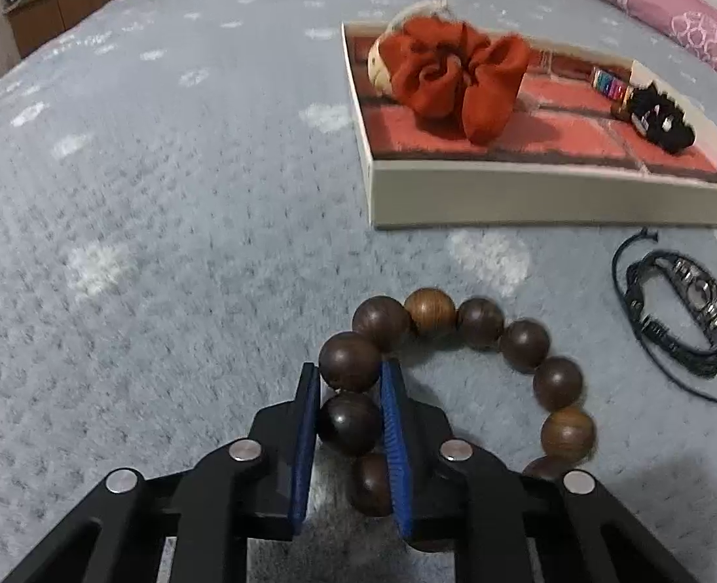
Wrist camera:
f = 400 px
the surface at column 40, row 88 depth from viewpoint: 0.354m
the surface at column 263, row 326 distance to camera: 0.152m
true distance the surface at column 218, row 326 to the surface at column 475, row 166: 0.124m
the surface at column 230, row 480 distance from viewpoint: 0.067m
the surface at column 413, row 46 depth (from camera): 0.208m
